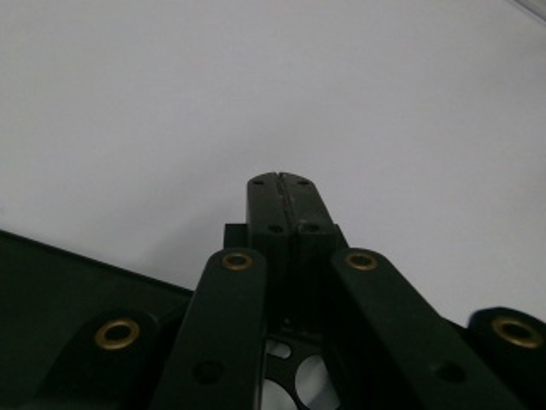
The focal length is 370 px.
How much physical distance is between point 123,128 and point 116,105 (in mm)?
15

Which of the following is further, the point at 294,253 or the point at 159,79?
the point at 159,79

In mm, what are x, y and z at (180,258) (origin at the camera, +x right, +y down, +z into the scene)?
(-37, 21, 146)

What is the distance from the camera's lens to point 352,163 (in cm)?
18.0

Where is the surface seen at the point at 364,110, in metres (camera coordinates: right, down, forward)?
(0.047, -0.049, 0.196)

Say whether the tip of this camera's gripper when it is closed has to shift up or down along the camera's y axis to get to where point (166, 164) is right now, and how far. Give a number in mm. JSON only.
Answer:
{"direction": "up", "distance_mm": 20}

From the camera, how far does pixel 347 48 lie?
214mm

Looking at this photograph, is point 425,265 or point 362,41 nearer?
point 425,265

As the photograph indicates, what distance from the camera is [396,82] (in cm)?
20.8

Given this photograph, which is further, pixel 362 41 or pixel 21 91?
pixel 362 41

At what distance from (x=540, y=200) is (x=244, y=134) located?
14.9cm

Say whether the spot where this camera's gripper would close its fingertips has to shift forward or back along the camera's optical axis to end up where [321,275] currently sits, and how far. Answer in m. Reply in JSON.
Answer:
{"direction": "back", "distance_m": 0.032}

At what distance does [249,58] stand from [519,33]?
0.587ft

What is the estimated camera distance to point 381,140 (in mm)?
188

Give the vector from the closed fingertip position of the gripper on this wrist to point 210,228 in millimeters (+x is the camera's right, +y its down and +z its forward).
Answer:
(-30, 8, 42)

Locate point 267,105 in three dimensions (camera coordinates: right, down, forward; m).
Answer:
(-0.003, -0.050, 0.187)

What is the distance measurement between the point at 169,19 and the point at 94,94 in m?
0.064

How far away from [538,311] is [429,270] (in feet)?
0.160

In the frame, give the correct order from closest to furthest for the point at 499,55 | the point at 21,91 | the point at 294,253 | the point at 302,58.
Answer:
the point at 294,253
the point at 21,91
the point at 302,58
the point at 499,55

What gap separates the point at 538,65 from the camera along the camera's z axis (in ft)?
0.766

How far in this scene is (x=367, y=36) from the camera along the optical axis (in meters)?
0.221

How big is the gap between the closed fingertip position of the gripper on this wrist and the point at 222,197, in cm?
5.6

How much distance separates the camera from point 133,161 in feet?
0.528

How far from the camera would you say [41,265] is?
126 mm

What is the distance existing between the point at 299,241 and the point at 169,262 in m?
0.080

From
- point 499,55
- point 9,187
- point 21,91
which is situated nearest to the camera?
point 9,187

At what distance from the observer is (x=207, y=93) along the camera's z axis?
18.4cm
